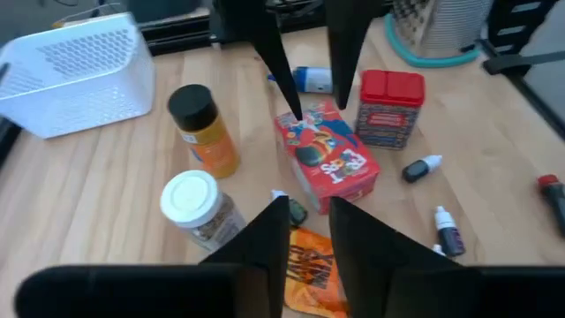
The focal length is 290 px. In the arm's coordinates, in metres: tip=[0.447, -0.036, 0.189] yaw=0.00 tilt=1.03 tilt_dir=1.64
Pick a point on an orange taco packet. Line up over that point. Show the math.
Orange taco packet: at (314, 296)
Where the gripper would land: (321, 315)
Error right in the picture ~ -0.005 m
Error up in the picture ~ 0.013 m
Picture right, in the arm's axes = (cos(yaw), sin(yaw)) = (cos(0.00), sin(0.00)) = (1.000, 0.000)
Picture up, in the arm's axes = (-sin(yaw), cos(yaw)) = (0.000, 1.000)
Move = error right * picture right + error up * picture up = -0.005 * (1.000, 0.000) + 0.013 * (0.000, 1.000) = (-0.005, 0.013) m
New position = tip + move = (0.447, -0.036) + (-0.005, 0.013) = (0.442, -0.023) m
Length of the move = sqrt((-0.005)**2 + 0.013**2) = 0.014 m
Lined up already (within 0.02 m)? 0.014 < 0.02, so yes
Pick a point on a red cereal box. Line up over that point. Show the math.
Red cereal box: at (336, 168)
Where the gripper would land: (321, 315)
Error right in the picture ~ 0.026 m
Error up in the picture ~ 0.121 m
Picture right, in the arm's axes = (cos(yaw), sin(yaw)) = (cos(0.00), sin(0.00)) = (1.000, 0.000)
Picture up, in the arm's axes = (-sin(yaw), cos(yaw)) = (0.000, 1.000)
Move = error right * picture right + error up * picture up = 0.026 * (1.000, 0.000) + 0.121 * (0.000, 1.000) = (0.026, 0.121) m
New position = tip + move = (0.447, -0.036) + (0.026, 0.121) = (0.473, 0.085) m
Length of the move = sqrt(0.026**2 + 0.121**2) = 0.124 m
Lined up already (within 0.02 m)? 0.124 >= 0.02, so no
